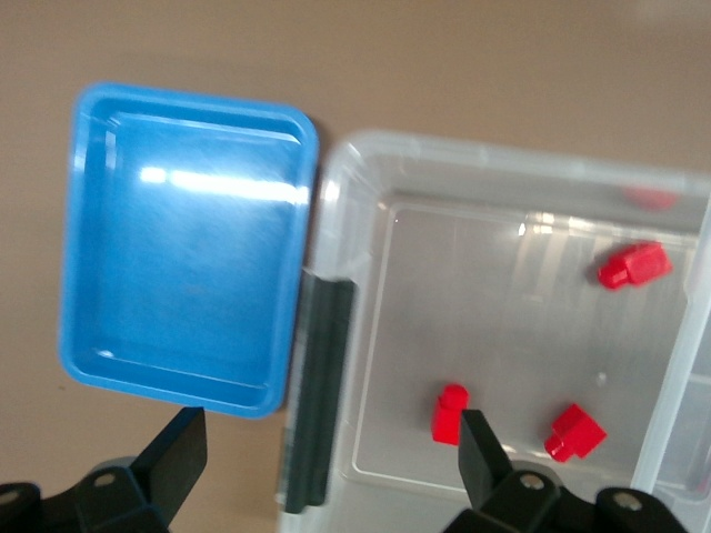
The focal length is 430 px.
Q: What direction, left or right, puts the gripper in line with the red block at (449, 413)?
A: For the red block at (449, 413), it's right.
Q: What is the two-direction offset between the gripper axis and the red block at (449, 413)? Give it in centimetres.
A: The gripper should go 10.2 centimetres right and 10.6 centimetres down.
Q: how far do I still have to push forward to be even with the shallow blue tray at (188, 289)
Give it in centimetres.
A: 32.4 centimetres in the pointing direction.
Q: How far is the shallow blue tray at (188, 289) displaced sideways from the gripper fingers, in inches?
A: Something like 7.2 inches left.
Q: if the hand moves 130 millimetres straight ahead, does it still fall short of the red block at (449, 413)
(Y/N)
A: Y
